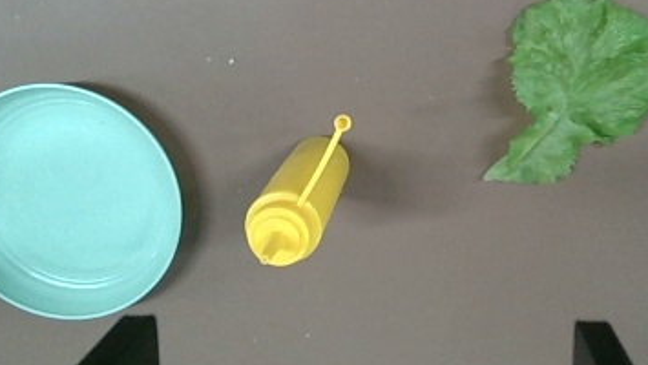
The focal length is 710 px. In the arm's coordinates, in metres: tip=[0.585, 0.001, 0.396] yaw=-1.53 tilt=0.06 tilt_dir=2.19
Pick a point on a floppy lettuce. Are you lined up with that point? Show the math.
Floppy lettuce: at (583, 50)
Going straight down, the gripper lands at: (425, 80)
Offset right in the picture ≈ 0.122 m
Offset up in the picture ≈ 0.024 m
Picture right, in the arm's axes = (cos(yaw), sin(yaw)) = (cos(-1.53), sin(-1.53)) = (0.041, -0.999)
Picture up, in the arm's axes = (-sin(yaw), cos(yaw)) = (0.999, 0.041)
Move = offset right × picture right + offset up × picture up = 0.122 × (0.041, -0.999) + 0.024 × (0.999, 0.041) = (0.029, -0.121) m
Goal = tip + move = (0.585, 0.001) + (0.029, -0.121) = (0.614, -0.120) m
Length of the move = √(0.029² + (-0.121)²) = 0.124 m
Lined up (within 0.02 m)? 0.124 ≥ 0.02, so no
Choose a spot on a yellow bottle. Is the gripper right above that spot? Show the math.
Yellow bottle: at (287, 221)
Going straight down, the gripper lands at: (425, 80)
Offset right in the picture ≈ -0.079 m
Offset up in the picture ≈ -0.062 m
Picture right, in the arm's axes = (cos(yaw), sin(yaw)) = (cos(-1.53), sin(-1.53)) = (0.041, -0.999)
Picture up, in the arm's axes = (-sin(yaw), cos(yaw)) = (0.999, 0.041)
Move = offset right × picture right + offset up × picture up = -0.079 × (0.041, -0.999) + (-0.062) × (0.999, 0.041) = (-0.065, 0.076) m
Goal = tip + move = (0.585, 0.001) + (-0.065, 0.076) = (0.520, 0.077) m
Length of the move = √((-0.065)² + 0.076²) = 0.100 m
Lined up (within 0.02 m)? 0.100 ≥ 0.02, so no
